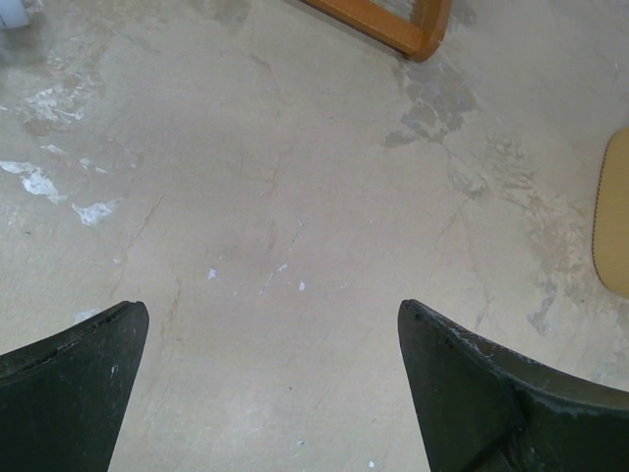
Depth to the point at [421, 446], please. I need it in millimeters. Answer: 377 mm
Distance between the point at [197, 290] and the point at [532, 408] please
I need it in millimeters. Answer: 255 mm
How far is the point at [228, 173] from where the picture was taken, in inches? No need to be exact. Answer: 12 in
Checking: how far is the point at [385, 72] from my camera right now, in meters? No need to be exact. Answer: 0.37 m
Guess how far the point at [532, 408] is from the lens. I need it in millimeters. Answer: 69 mm
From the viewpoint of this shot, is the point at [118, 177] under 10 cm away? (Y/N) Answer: N
